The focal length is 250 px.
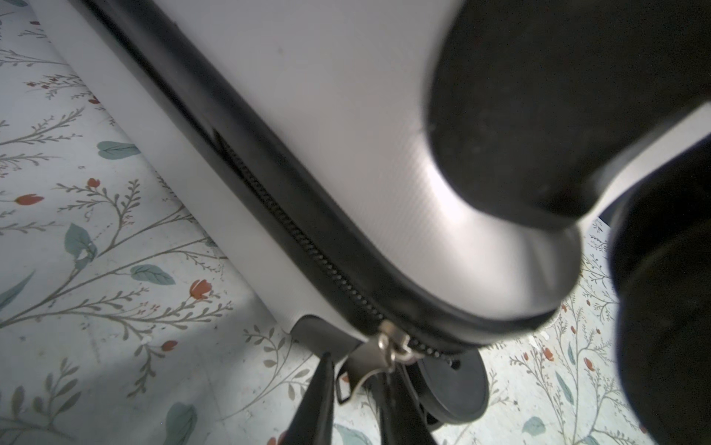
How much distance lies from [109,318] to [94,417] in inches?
1.58

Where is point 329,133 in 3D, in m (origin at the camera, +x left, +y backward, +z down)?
(0.006, -0.055, -0.018)

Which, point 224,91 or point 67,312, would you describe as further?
point 67,312

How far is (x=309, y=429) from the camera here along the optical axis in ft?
0.201

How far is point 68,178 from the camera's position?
6.13 inches

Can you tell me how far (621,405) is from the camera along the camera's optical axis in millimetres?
237

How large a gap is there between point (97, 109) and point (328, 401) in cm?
25.8

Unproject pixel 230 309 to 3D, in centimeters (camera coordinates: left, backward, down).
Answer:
(7.6, -15.1, 4.9)

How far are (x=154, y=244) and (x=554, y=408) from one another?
12.61 inches

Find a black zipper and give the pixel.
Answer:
[307,246]

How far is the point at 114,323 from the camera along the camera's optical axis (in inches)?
4.98

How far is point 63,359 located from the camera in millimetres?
113

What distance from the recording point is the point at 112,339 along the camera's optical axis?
123 mm

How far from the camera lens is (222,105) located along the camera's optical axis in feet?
0.212

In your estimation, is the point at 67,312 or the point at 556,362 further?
the point at 556,362

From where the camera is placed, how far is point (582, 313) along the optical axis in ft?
0.978

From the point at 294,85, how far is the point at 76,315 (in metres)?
0.158

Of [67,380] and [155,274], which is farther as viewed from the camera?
[155,274]
